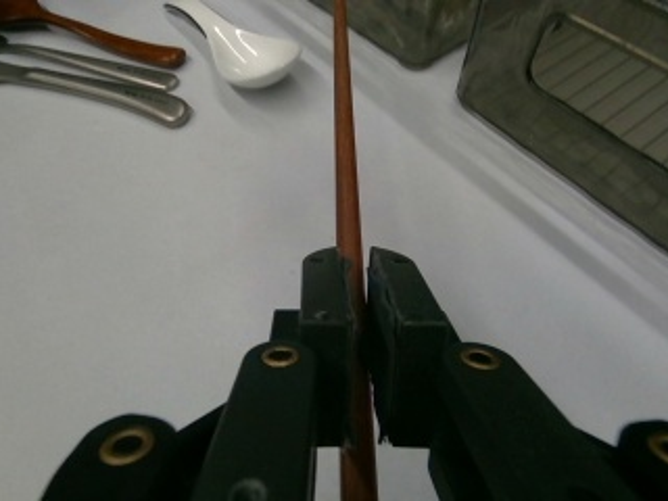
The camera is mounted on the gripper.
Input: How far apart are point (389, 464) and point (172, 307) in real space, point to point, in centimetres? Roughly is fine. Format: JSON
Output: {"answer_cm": 10}
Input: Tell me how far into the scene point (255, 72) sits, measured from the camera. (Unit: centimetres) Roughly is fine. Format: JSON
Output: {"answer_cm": 23}
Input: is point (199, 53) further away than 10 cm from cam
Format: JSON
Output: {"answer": true}
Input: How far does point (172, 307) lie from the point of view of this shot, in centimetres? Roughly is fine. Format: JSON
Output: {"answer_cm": 18}
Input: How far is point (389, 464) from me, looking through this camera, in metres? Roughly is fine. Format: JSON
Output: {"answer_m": 0.14}
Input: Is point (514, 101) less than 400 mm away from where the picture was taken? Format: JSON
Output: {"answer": true}
